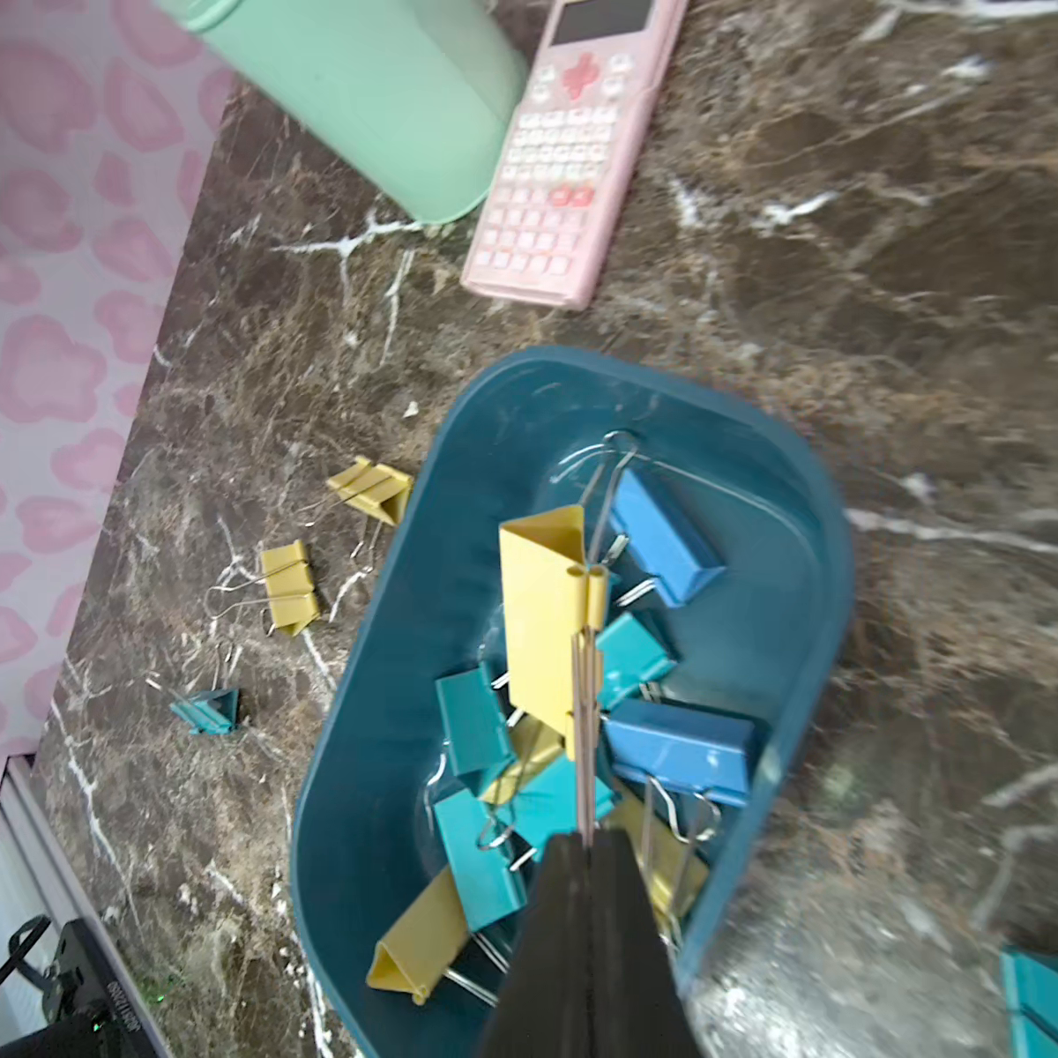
the yellow clip at (420,945) width (real): 3 cm
measured depth of the yellow clip at (420,945): 23 cm
